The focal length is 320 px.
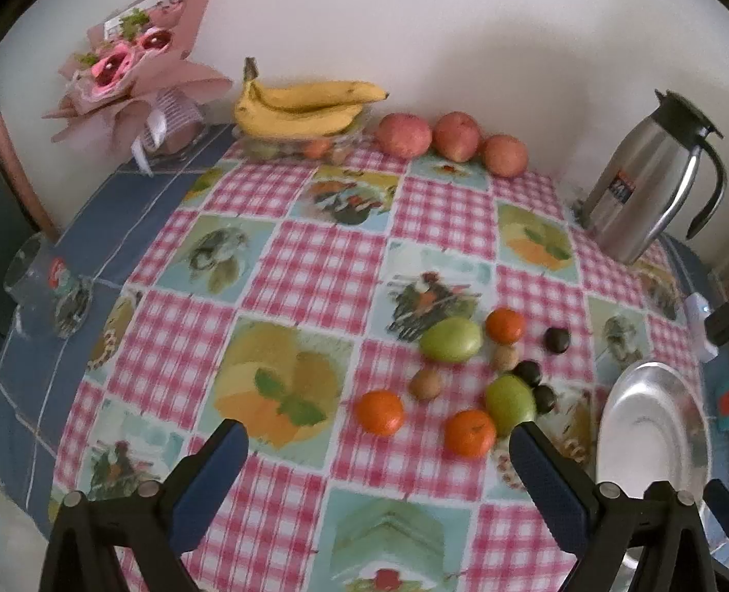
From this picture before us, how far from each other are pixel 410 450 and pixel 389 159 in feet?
1.264

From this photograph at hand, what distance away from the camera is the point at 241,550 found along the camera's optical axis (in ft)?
0.552

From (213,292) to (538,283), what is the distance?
35.3 cm

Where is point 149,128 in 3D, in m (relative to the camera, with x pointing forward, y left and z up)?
(0.329, 0.305, 0.248)

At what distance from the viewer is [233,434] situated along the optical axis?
0.091 metres

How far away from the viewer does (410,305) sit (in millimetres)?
298

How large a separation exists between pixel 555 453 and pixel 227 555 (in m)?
0.241

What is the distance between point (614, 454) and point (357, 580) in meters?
0.270

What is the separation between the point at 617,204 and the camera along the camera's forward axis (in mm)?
316

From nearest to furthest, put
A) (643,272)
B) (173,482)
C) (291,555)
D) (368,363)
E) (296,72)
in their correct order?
(173,482)
(291,555)
(368,363)
(643,272)
(296,72)

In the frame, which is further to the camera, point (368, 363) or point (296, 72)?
point (296, 72)

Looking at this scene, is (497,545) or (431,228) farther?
(431,228)

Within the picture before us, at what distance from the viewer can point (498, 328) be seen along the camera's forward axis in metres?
0.261

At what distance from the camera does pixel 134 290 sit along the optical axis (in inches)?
11.62

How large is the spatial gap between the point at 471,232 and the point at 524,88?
270 millimetres

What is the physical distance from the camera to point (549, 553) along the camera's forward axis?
0.166m

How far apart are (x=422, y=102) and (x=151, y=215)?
1.425 ft

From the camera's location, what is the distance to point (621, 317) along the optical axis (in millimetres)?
302

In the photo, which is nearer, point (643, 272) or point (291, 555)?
point (291, 555)

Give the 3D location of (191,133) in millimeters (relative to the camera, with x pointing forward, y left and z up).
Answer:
(450, 307, 298)

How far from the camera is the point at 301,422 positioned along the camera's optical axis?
9.20 inches

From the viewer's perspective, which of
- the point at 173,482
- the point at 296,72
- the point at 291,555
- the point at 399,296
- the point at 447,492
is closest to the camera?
the point at 173,482

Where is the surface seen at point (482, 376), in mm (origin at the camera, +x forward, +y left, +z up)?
(260, -105, -70)
